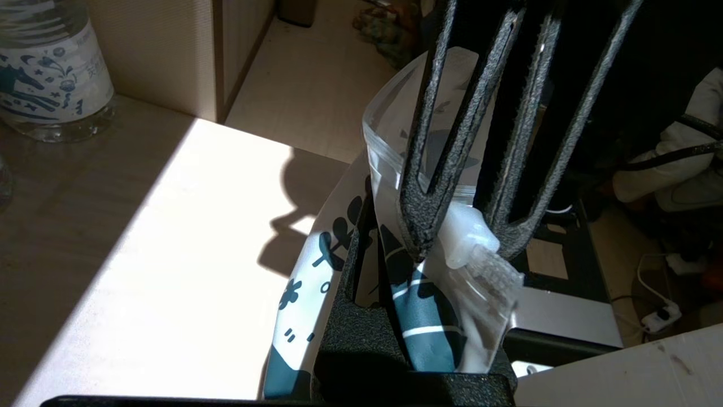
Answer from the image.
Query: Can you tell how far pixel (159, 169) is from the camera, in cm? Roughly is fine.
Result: 27 centimeters
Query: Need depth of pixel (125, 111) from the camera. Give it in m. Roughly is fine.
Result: 0.29 meters
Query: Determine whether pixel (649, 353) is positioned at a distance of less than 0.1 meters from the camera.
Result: no
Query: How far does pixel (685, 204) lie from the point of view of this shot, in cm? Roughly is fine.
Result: 141 centimeters
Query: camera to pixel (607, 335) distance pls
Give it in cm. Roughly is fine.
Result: 42 centimeters
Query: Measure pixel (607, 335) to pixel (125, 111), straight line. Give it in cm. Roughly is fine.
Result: 54 centimeters
